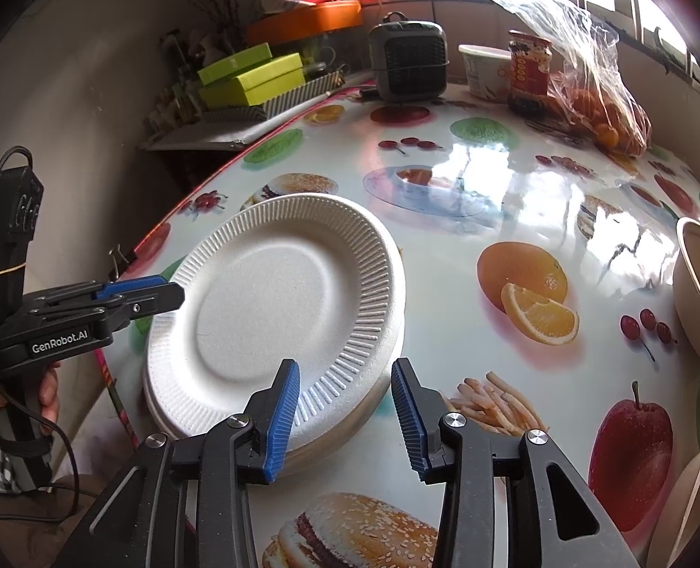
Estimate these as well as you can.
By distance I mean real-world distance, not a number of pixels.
[INFO] point x=291, y=193 to point x=320, y=137 dist: 5 inches
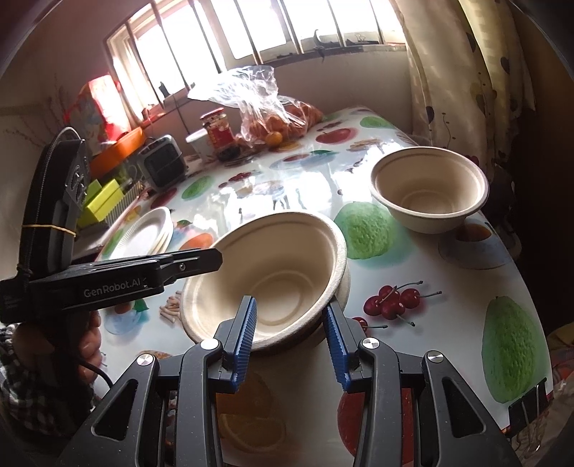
[INFO] point x=186, y=151 to point x=159, y=345 dist: 32 inches
